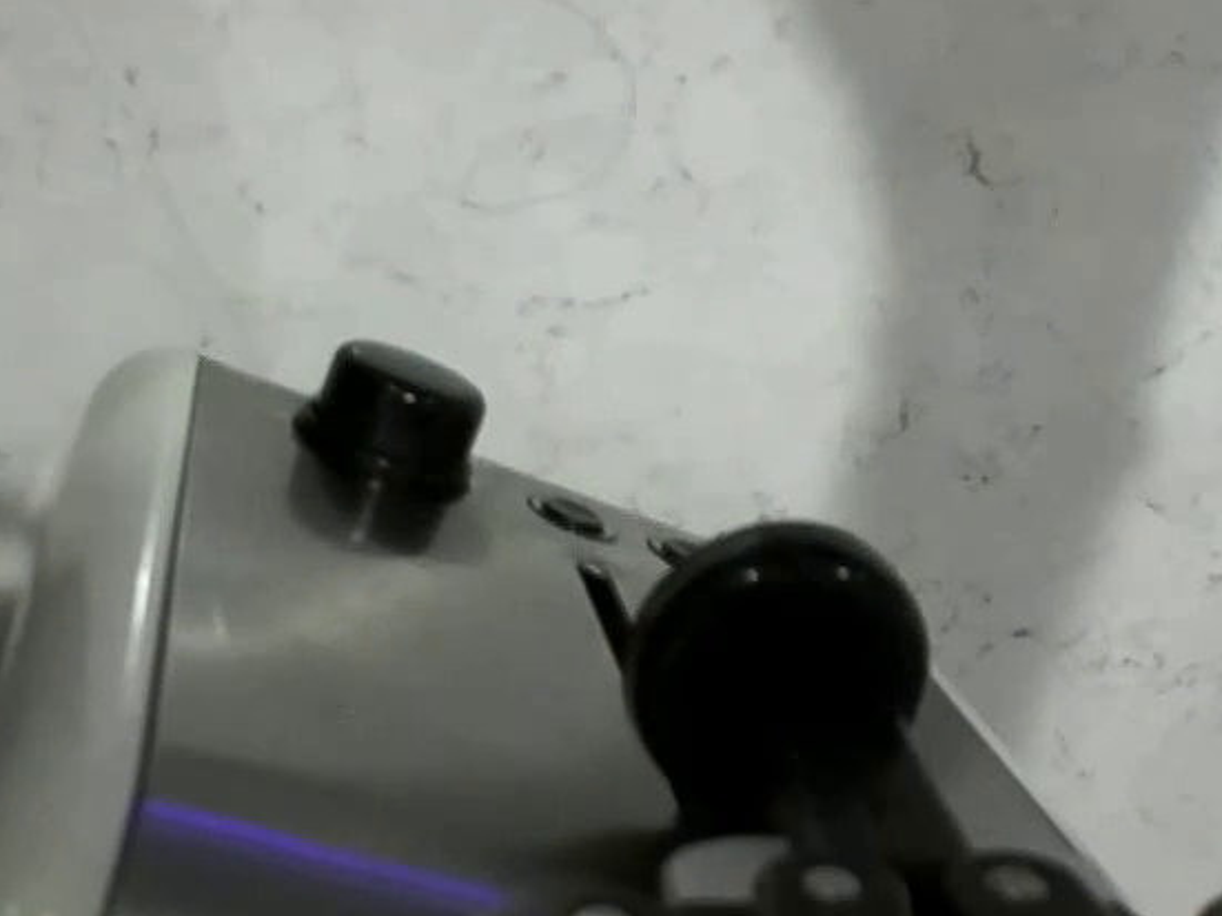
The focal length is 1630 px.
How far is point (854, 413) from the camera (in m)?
0.318
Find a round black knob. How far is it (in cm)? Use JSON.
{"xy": [391, 420], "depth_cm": 24.3}
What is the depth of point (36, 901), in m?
0.137
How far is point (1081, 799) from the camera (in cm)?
36.6
